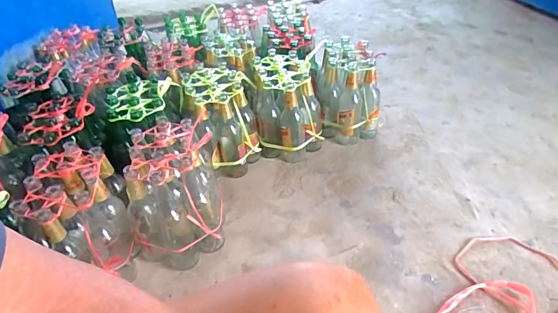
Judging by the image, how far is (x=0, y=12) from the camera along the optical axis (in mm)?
1172

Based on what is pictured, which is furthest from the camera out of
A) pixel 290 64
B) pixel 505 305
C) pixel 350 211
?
pixel 290 64

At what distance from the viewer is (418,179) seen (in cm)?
108.0

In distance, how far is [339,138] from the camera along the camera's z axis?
1243mm

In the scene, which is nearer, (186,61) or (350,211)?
(350,211)

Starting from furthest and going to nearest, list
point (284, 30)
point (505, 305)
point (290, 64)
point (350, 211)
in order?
1. point (284, 30)
2. point (290, 64)
3. point (350, 211)
4. point (505, 305)

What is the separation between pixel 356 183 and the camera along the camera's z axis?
108.2cm

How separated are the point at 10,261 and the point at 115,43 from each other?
1.297 metres

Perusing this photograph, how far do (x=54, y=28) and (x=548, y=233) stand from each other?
69.52 inches

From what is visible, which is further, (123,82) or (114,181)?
(123,82)

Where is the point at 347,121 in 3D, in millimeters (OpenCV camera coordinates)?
(211, -109, 1151)

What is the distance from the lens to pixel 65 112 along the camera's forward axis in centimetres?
99.7

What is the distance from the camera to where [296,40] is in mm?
1222

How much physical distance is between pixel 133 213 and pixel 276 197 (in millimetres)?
384

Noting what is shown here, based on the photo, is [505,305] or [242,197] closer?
[505,305]

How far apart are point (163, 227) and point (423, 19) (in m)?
2.300

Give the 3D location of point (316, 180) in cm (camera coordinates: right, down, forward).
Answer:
(11.0, 7.0, 110.2)

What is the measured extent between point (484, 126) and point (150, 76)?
1.123m

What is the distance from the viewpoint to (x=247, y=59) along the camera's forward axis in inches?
48.13

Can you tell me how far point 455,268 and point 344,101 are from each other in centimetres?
55.2

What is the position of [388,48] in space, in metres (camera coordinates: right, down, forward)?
(0.521, -0.512, 1.760)

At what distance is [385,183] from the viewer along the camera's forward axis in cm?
107.4

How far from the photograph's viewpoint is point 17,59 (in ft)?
4.091
